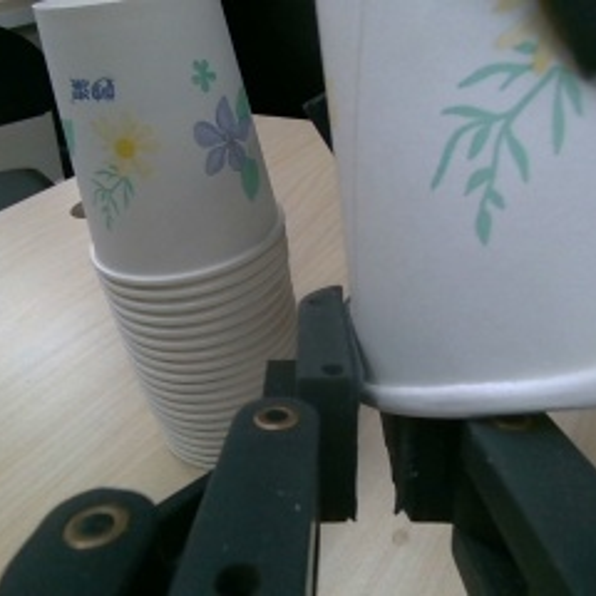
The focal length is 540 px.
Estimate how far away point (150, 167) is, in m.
0.156
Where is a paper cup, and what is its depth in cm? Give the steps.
Location: (564, 284)
Opposite edges: (551, 51), (589, 404)
Apparent size = √((589 - 551)² + (404 - 51)²) = 355 px
Physical size ≈ 4.6 cm
Distance from the camera = focal length · physical size / apparent size = 540 · 4.6 / 355 = 7.0 cm
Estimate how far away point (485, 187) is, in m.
0.072
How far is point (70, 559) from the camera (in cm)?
5.1
